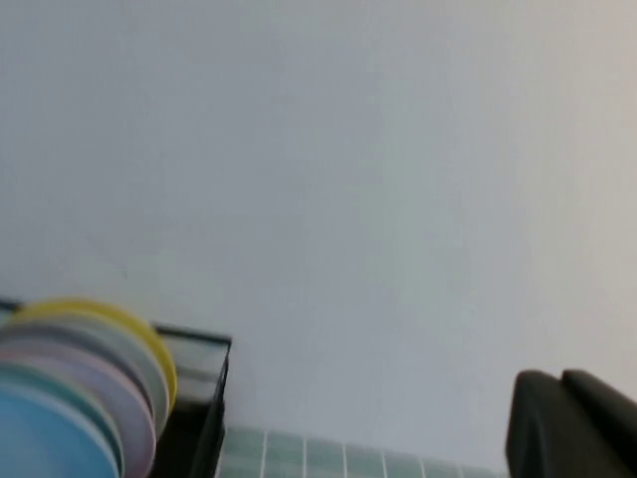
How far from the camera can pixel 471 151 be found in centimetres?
53.8

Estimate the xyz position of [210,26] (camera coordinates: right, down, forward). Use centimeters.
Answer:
(-8.0, -17.6, 48.5)

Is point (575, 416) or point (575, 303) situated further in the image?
point (575, 303)

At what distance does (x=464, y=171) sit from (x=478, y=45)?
10.8cm

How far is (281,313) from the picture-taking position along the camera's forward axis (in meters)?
0.598

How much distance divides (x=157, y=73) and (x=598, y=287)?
462 millimetres

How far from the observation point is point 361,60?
50.1cm

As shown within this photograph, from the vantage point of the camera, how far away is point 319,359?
2.050 feet

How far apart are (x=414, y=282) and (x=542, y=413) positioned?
0.500 m

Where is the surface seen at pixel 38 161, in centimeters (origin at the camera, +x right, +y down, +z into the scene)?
(-23.5, -7.3, 52.4)

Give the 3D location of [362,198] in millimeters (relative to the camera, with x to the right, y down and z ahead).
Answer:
(48, -43, 550)

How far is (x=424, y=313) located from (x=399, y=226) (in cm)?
10.0

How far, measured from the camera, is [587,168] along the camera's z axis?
550mm

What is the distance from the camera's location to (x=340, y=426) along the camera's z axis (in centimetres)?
66.3

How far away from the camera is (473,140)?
0.534 m

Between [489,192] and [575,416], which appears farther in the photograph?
[489,192]

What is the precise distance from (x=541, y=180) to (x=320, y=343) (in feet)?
0.865

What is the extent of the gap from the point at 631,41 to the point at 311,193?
11.74 inches

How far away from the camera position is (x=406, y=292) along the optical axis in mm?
594

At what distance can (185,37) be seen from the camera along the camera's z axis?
488 millimetres

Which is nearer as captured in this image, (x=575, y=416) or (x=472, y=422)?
(x=575, y=416)
